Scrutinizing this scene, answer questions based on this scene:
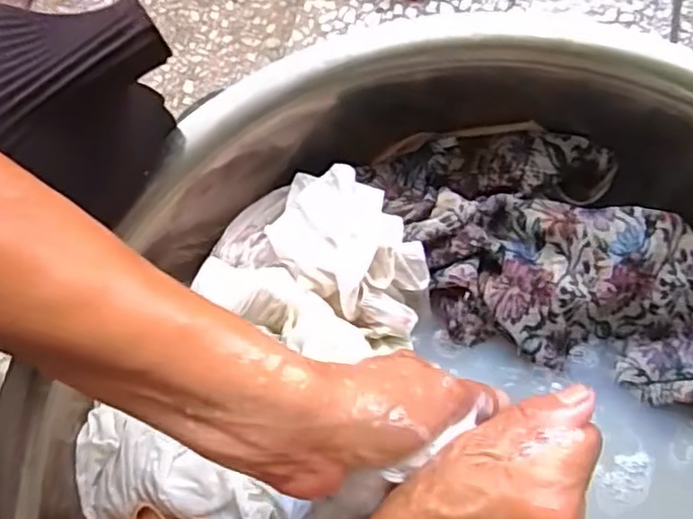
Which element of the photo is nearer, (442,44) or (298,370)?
(298,370)

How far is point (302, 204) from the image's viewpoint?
0.503 m

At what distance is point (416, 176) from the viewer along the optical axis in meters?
0.547

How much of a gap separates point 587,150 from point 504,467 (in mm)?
358

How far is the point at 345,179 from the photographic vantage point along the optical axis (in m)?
0.507

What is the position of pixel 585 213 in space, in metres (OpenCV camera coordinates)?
(0.192, -0.037, 0.520)

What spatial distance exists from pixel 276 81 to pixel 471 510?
32.1 cm

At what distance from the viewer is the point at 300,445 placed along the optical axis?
25.5 cm

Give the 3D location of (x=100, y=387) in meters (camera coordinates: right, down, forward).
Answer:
(-0.095, 0.050, 0.252)

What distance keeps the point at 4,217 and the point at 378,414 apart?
0.157m

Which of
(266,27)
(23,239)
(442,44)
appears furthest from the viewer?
(266,27)

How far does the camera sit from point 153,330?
0.798 feet

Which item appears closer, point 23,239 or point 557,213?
point 23,239

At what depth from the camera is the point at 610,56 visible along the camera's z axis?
47.3cm

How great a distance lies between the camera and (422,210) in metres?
0.526

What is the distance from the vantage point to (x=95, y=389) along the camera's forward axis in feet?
0.831

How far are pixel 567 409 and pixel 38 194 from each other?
225mm

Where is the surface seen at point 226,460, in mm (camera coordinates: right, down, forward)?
(-48, 81, 261)

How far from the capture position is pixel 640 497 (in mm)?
513

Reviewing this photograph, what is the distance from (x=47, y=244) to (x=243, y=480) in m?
0.273

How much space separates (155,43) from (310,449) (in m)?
0.182

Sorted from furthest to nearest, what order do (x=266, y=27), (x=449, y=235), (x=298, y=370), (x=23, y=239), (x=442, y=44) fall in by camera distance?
(x=266, y=27), (x=449, y=235), (x=442, y=44), (x=298, y=370), (x=23, y=239)

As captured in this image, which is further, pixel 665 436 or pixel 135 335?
pixel 665 436
